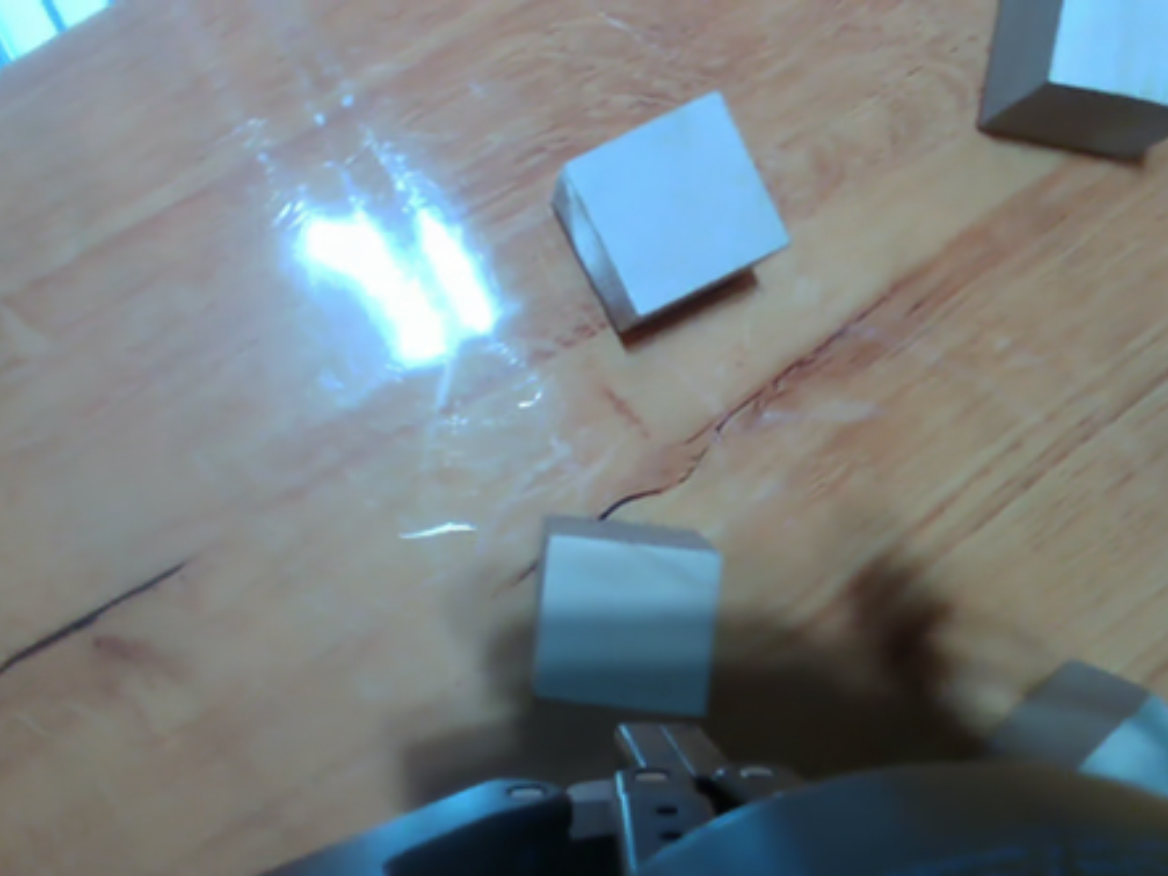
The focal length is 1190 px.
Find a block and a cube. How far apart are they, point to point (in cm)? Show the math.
Block: pixel (665, 209), depth ≈ 33.7 cm
Cube: pixel (631, 576), depth ≈ 34.1 cm
Gap in the image plane ≈ 10.4 cm
Depth gap = 34.1 - 33.7 = 0.4 cm
Distance = √(gap in the image plane² + depth gap²) = √(10.4² + 0.4²) = 10.4 cm
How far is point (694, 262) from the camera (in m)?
0.34
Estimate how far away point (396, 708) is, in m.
0.39
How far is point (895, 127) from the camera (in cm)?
38.7
